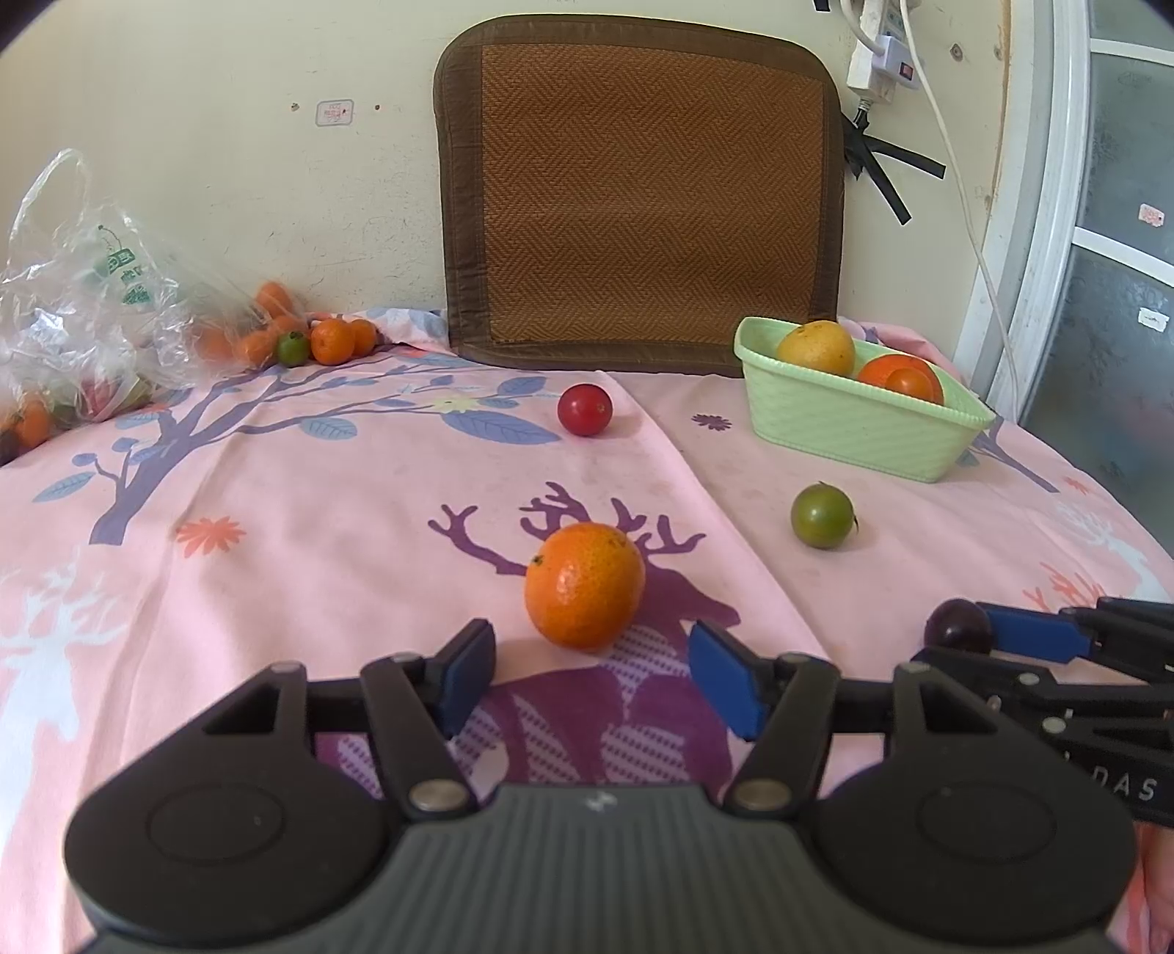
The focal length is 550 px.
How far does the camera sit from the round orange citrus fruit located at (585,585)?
151 mm
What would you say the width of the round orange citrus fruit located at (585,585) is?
34 mm
